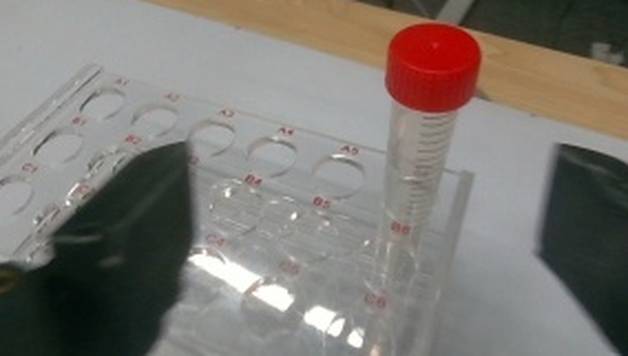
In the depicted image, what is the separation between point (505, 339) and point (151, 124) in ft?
0.52

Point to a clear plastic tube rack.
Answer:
[217, 246]

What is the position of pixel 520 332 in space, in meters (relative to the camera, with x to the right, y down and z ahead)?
(0.082, 0.061, 0.194)

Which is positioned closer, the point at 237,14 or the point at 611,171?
the point at 611,171

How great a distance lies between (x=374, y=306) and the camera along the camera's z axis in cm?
12.9

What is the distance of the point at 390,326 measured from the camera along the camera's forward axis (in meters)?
0.12

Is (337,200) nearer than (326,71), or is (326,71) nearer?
(337,200)

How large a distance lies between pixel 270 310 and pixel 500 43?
0.959 ft

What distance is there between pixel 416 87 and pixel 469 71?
0.01 m

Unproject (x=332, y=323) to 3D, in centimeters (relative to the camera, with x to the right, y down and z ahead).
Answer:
(0.5, 3.7, 12.6)

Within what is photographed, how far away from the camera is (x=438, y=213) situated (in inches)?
5.69

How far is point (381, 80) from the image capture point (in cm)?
29.2

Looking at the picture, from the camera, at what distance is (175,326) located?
5.03 inches

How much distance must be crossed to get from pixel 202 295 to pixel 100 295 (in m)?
0.07

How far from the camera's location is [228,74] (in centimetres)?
30.0

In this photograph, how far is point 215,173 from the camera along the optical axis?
16.0cm

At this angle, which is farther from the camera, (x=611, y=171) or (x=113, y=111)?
(x=113, y=111)

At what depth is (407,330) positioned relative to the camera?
12.4cm
